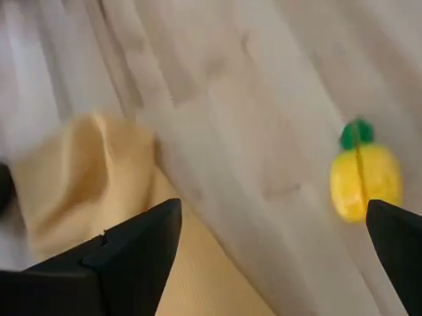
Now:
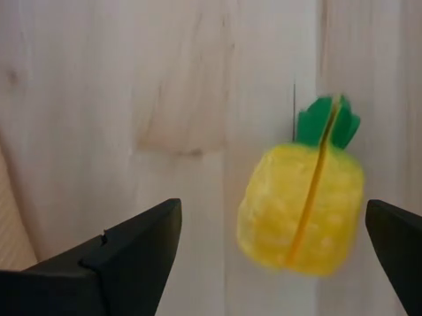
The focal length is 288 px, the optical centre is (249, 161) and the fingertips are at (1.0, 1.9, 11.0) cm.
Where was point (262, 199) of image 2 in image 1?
[339, 185]
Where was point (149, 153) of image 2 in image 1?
[274, 199]
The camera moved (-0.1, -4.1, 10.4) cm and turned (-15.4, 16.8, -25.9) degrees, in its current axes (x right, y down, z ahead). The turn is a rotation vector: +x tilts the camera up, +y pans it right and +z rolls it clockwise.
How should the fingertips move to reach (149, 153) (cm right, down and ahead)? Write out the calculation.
In image 1: (274, 199)
Lens distortion: small
Corrected for the turn = (274, 199) rotated by (15.4, -16.8, 25.9) degrees = (189, 111)
Parallax in y = 111 - 153 = -42 px
Pixels from centre = 111 - 161 = -50 px
Depth = (focal length · move down - pixels from centre · move ahead) / parallax = (288 · (-4.1) - (-50) · 10.4) / (-42) = (-1180.8 - (-520)) / (-42) = -660.8 / (-42) = 15.7 cm
Right of the camera = (x - centre x) · depth / focal length = (149 - 249) · 15.7 / 288 = -5.5 cm
Down from the camera = (y - centre y) · depth / focal length = (153 - 161) · 15.7 / 288 = -0.4 cm
Offset = (right, down, depth) - fingertips = (-5.5, -0.4, 15.7) - (1.0, 1.9, 11.0) = (-6.5, -2.3, 4.7) cm
Between the fingers? no
